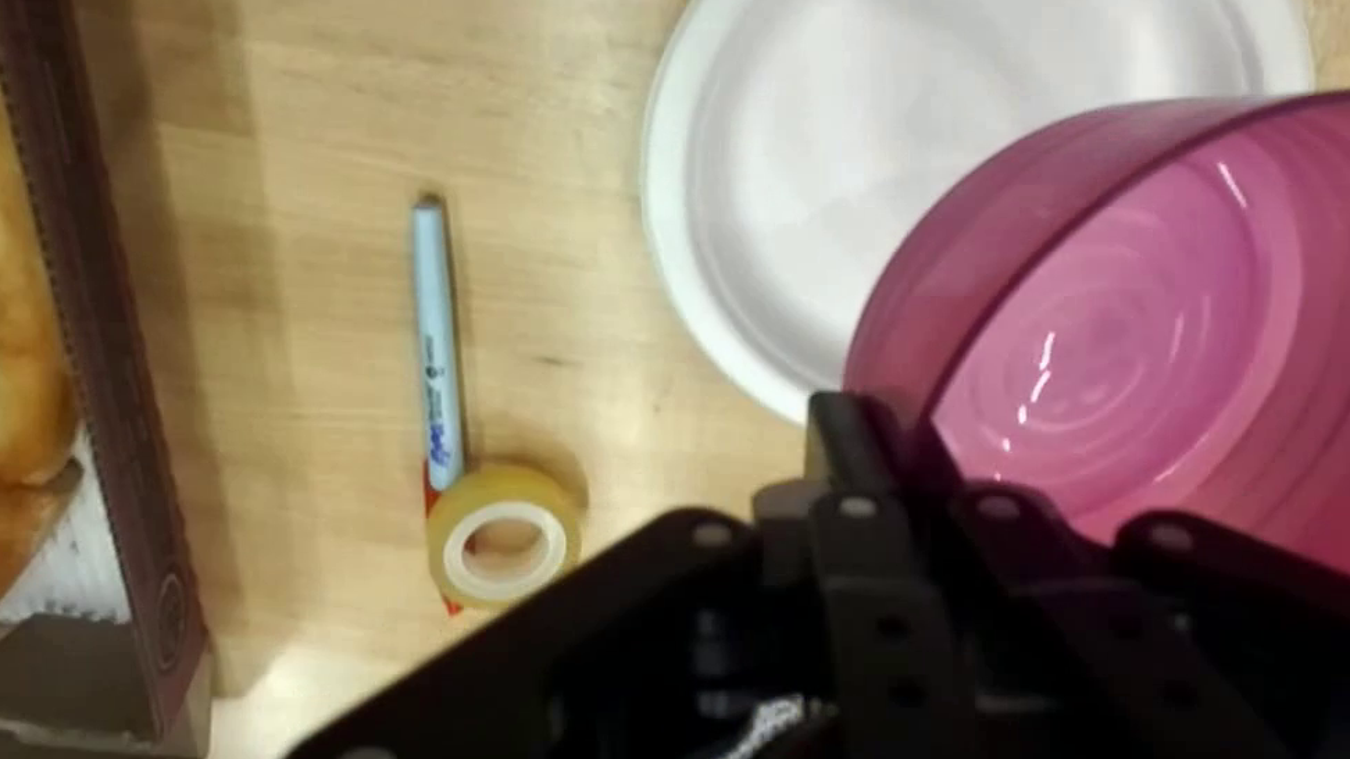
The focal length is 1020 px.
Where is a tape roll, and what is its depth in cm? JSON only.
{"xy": [510, 509], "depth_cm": 29.9}
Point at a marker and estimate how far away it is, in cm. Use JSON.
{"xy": [436, 328], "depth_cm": 28.0}
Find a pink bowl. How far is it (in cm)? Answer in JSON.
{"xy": [1220, 314], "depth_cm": 20.4}
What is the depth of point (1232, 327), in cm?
20.5
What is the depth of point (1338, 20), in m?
0.236
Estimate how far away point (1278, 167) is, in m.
0.185
